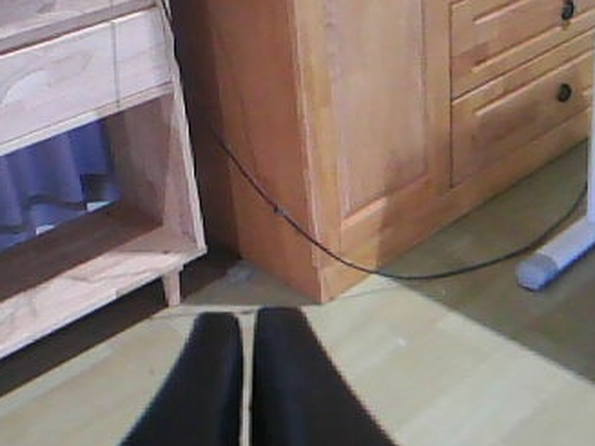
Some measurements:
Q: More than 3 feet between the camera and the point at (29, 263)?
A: yes
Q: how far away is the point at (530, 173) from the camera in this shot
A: The point at (530, 173) sits about 6.9 feet away.
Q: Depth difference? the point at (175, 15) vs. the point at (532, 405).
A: Looks like 0.8 feet.
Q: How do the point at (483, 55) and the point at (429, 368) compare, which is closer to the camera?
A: That's the point at (429, 368).
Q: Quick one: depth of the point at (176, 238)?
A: Its depth is about 5.7 feet.
